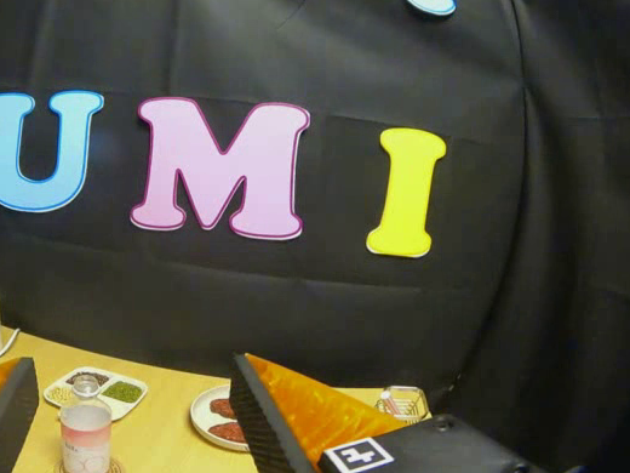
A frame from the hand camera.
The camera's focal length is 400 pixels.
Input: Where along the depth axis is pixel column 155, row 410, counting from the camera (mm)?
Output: Depth: 568mm.
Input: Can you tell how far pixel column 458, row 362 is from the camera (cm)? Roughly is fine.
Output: I'd say 90cm.
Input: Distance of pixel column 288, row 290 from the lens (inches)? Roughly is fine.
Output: 31in or so.
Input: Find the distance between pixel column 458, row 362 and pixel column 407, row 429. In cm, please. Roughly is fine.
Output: Straight line: 93cm.
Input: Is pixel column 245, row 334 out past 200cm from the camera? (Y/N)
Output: N.
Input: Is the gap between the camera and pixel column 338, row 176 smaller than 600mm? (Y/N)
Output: N.
